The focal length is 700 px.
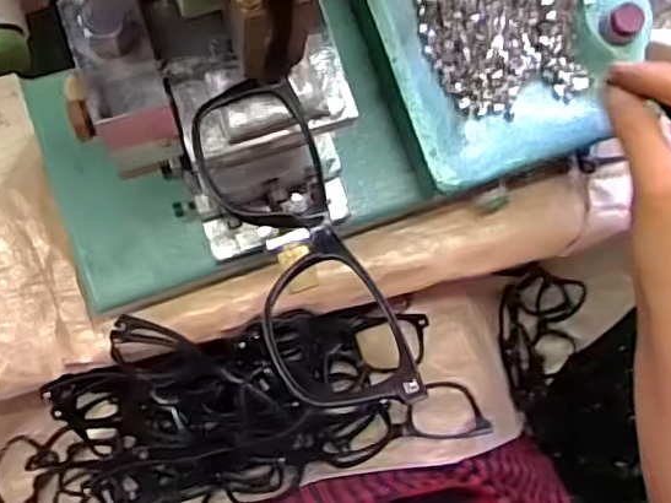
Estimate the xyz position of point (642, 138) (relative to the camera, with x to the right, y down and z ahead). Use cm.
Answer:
(14.8, -5.5, 34.4)

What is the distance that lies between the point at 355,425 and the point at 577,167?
0.801 ft

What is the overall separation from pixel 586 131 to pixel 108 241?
0.945ft

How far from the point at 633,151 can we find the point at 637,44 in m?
0.11

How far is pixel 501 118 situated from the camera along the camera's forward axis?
419mm

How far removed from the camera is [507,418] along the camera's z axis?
0.59 metres

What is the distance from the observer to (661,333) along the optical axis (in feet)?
1.20

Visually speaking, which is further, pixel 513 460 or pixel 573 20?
pixel 513 460

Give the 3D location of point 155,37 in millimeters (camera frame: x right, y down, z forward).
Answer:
(-73, -87, 279)

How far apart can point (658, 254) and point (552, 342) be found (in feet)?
1.40

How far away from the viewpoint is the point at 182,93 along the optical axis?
0.917 ft

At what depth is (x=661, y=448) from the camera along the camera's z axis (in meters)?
0.39

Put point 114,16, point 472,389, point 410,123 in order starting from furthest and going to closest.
point 472,389 → point 410,123 → point 114,16

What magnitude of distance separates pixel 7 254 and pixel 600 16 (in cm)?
38.3

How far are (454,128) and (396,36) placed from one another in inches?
2.49

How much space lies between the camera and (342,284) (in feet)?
1.48

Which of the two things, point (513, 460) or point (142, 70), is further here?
point (513, 460)

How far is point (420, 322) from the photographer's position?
1.782ft

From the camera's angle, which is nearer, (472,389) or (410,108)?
(410,108)

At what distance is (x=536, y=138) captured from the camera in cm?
41.7

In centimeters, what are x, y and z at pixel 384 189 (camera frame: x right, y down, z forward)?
(3.0, -3.8, 42.6)

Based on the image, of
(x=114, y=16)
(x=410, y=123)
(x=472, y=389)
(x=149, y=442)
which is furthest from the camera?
(x=472, y=389)

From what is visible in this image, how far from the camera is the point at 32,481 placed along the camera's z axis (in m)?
0.56
